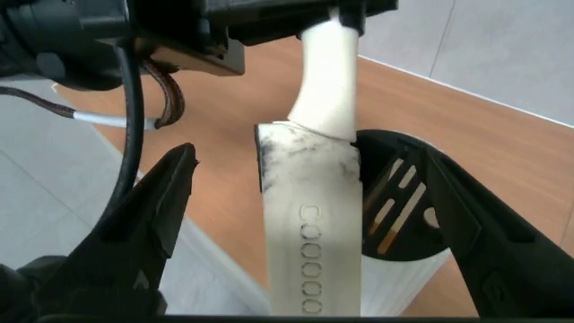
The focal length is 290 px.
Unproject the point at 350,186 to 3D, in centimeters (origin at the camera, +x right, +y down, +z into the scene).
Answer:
(2.9, 1.2, 13.2)

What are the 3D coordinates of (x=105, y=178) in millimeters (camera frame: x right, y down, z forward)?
(-638, 64, 1032)

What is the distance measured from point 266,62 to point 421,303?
0.68 m

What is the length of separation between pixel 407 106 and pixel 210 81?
1.634 ft

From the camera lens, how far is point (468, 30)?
0.58 metres

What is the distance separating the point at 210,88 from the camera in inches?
29.95

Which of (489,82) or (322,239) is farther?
(489,82)

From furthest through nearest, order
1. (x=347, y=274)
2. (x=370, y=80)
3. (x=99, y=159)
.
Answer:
1. (x=99, y=159)
2. (x=370, y=80)
3. (x=347, y=274)

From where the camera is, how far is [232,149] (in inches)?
23.43

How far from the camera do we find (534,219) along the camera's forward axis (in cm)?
43.5

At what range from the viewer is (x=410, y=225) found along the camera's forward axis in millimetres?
235

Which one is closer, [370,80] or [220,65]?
[220,65]

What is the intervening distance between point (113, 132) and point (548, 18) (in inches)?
34.09

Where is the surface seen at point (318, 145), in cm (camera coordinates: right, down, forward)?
(1.5, -0.7, 13.7)

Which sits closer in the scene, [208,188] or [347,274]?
[347,274]

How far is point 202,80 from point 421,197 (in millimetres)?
684

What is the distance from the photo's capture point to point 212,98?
0.73 m

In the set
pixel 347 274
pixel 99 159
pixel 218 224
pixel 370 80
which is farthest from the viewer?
pixel 99 159

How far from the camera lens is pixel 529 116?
58.0 centimetres

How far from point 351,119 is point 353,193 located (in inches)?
1.44

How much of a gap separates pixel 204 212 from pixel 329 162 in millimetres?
404

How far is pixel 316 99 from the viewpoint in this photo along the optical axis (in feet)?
0.46

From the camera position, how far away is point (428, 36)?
638 mm
